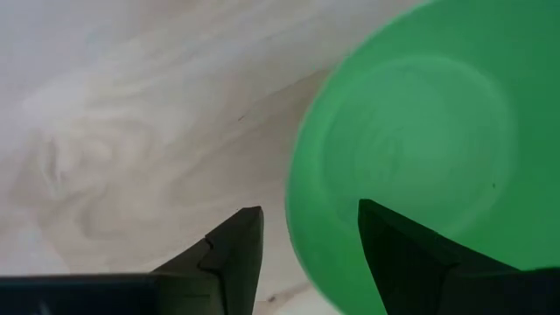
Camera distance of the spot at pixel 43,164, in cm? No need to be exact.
Roughly 13 cm.
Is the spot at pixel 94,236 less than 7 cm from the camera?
no
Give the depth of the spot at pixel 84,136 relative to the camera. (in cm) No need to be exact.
I'd estimate 12 cm.
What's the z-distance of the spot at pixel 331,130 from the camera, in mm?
The depth is 126 mm.
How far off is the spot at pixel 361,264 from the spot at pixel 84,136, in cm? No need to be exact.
My estimate is 14 cm.
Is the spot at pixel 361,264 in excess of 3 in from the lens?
yes
